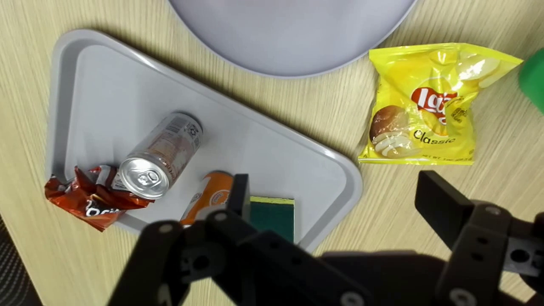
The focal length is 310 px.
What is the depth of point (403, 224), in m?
0.44
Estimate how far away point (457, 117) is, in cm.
31.2
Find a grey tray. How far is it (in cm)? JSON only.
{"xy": [117, 90], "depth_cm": 38.6}
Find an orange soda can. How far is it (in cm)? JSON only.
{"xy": [212, 194], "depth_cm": 39.9}
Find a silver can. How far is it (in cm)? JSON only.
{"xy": [151, 167], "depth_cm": 31.4}
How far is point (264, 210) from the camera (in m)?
0.45
